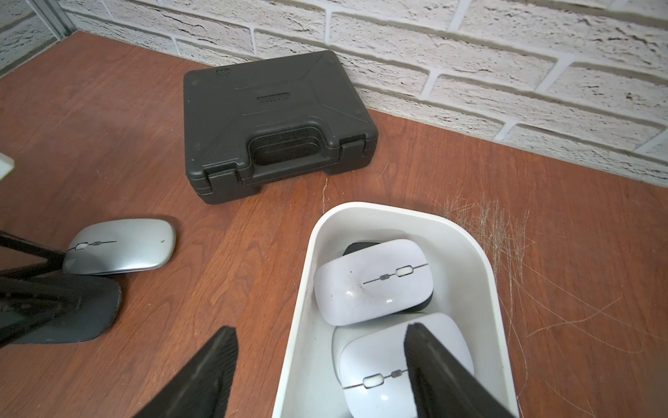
<question>how far is the mouse at (124, 246) off the gripper centerline, left or right? Tell me briefly.</question>
<answer>Relative to the jaws, the side-to-side position of the mouse at (124, 246) is 236 millimeters left.</answer>
<question>The storage box at (448, 238) is on the left or the right of the end effector? Tell me briefly.</question>
<answer>From the hand's current position, the storage box at (448, 238) is to the right.</answer>
